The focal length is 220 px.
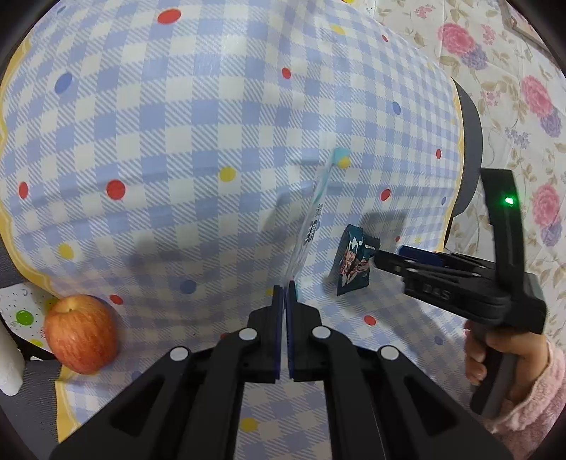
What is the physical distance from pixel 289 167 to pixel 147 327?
0.204 metres

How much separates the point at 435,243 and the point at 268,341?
0.372 metres

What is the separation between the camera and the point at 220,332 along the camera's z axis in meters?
0.201

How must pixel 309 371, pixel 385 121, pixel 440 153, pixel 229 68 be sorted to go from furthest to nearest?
pixel 440 153
pixel 385 121
pixel 229 68
pixel 309 371

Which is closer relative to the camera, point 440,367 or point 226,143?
point 226,143

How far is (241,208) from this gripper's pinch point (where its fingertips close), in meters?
0.065

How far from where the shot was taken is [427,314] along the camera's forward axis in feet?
0.759

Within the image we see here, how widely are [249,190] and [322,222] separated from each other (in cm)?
9.2

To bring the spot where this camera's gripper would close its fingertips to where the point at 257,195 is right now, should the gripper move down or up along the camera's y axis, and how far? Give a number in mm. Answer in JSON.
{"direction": "up", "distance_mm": 65}

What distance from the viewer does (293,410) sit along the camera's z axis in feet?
0.420

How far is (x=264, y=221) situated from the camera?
16.7 cm

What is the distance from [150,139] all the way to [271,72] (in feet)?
0.288

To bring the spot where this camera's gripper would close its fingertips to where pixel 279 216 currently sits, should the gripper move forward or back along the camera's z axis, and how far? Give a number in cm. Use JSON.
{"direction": "forward", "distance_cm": 4.3}

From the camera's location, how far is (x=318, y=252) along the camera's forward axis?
23.2 centimetres

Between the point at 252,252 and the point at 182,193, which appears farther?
the point at 252,252

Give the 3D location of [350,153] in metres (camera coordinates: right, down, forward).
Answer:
(0.060, -0.075, 0.176)

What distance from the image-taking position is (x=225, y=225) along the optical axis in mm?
150

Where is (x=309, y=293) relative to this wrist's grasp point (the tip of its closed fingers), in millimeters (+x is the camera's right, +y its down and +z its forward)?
(32, 29, 118)

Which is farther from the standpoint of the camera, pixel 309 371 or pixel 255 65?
pixel 255 65

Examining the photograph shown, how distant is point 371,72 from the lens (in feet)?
0.496

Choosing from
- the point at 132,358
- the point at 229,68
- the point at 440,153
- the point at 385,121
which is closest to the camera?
the point at 229,68

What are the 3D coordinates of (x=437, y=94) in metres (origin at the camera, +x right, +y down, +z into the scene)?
(0.221, -0.205, 0.199)

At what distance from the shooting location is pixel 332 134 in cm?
16.3

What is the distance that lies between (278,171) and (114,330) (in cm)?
20.4

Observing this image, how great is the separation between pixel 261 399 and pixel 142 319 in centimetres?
13.7

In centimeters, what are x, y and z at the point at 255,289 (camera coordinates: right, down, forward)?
(-2.6, 4.9, 20.9)

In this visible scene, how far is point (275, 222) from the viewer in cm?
17.4
